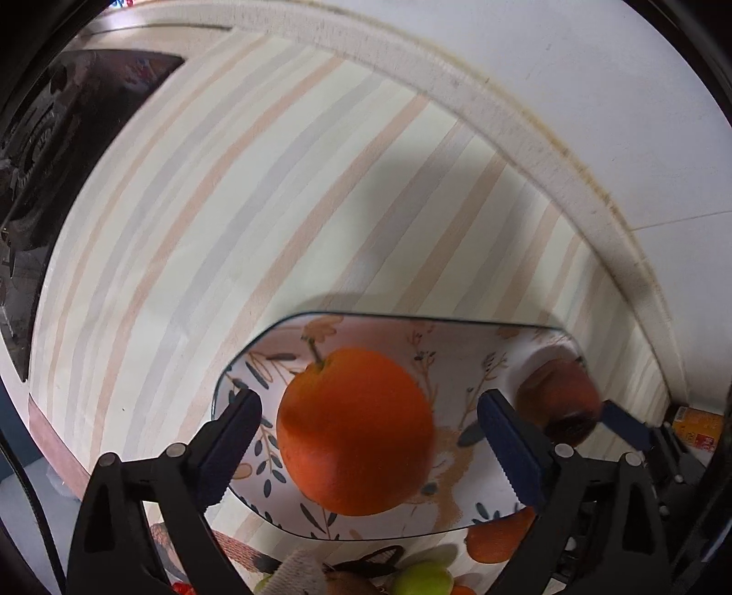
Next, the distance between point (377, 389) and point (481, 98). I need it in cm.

20.5

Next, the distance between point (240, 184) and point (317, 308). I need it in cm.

10.0

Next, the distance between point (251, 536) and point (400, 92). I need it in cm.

38.6

